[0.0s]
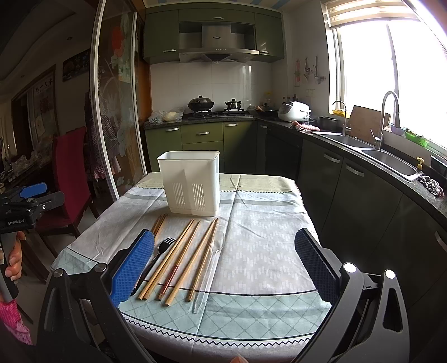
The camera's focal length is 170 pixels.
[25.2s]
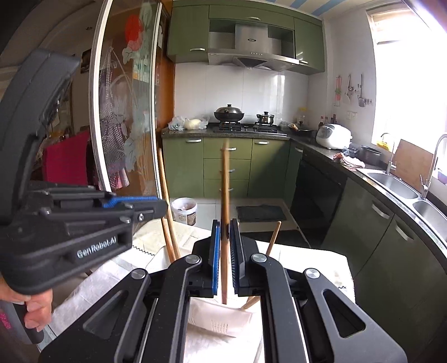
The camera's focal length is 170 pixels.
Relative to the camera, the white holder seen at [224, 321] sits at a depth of 6.6 in.
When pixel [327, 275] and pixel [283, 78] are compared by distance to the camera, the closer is pixel [327, 275].
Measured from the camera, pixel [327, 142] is 47.8 in away.
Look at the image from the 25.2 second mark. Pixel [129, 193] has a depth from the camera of 39.5 in.
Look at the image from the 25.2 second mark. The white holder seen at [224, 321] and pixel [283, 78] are 93.2 in apart.
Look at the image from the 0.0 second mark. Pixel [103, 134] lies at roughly 32.9 in from the camera.
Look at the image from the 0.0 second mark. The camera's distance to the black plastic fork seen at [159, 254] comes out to 12.8 in.
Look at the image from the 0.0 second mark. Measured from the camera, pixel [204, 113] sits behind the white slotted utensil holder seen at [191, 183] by 63.1 in.
